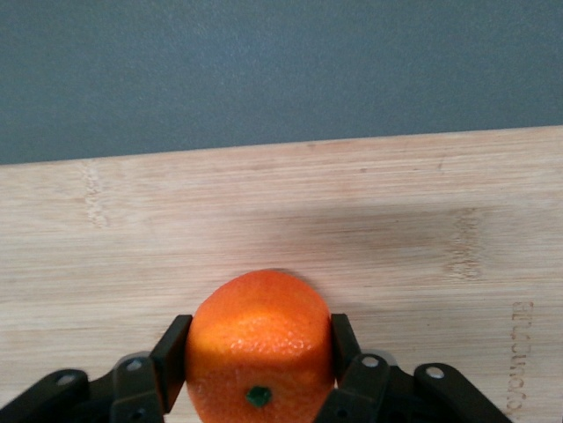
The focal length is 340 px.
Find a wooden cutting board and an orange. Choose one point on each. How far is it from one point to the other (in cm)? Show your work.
Wooden cutting board: at (427, 237), depth ≈ 16.6 cm
Orange: at (259, 356), depth ≈ 12.3 cm
Offset across the image ≈ 8.9 cm
Depth offset = 16.6 - 12.3 = 4.3 cm
Total distance = √(offset across the image² + depth offset²) = √(8.9² + 4.3²) = 9.9 cm
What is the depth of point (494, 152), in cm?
15.6
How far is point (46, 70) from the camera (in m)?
0.171
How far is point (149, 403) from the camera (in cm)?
8.7
